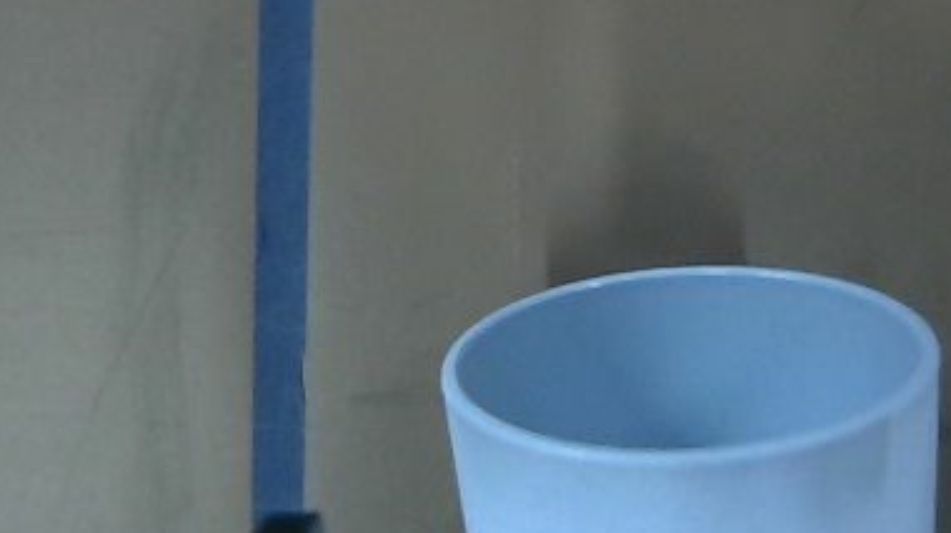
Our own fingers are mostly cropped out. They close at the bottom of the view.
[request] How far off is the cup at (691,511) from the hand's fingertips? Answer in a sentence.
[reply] The gap from the gripper tips to the cup at (691,511) is around 0.3 inches.
